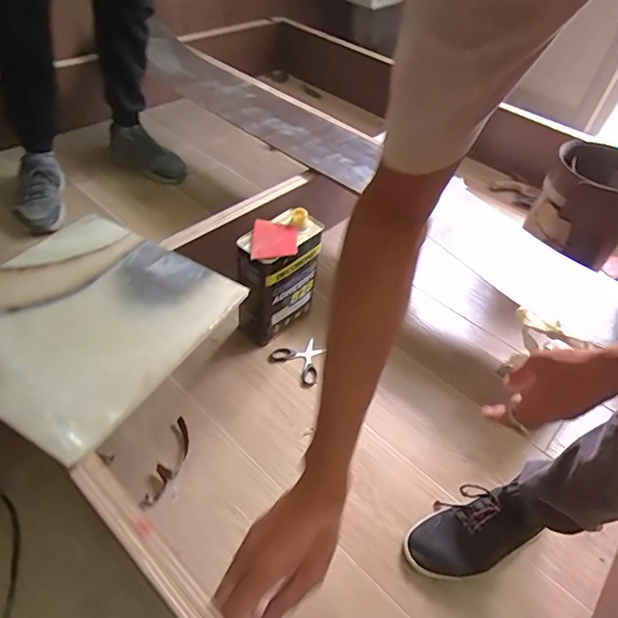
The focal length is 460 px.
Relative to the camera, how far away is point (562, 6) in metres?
0.279

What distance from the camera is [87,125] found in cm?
128.3

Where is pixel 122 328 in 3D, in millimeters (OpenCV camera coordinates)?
(-289, 31, 708)

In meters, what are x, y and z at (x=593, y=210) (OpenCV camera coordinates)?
(0.661, -0.228, 1.064)

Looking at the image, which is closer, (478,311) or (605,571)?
(605,571)

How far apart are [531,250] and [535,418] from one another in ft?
3.813

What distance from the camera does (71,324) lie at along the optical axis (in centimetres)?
69.7

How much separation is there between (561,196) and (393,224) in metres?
0.913

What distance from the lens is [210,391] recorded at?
0.894 metres

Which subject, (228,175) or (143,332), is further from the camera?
(228,175)

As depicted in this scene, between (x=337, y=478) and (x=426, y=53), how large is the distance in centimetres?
33.9

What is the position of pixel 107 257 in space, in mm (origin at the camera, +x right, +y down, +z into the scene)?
(-356, -90, 806)

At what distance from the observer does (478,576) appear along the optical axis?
2.389 ft

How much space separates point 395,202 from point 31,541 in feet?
2.560

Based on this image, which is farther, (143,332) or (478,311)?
(478,311)

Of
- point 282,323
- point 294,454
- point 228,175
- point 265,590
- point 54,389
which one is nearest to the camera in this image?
point 265,590

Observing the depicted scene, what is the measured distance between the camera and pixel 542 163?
1.572 m

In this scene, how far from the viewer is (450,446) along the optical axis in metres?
0.923

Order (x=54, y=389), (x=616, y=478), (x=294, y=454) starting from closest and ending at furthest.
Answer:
(x=616, y=478) < (x=54, y=389) < (x=294, y=454)

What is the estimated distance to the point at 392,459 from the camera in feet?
2.709

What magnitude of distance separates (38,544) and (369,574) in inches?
21.17

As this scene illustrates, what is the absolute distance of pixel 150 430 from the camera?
2.694 feet

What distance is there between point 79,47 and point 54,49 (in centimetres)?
16.4
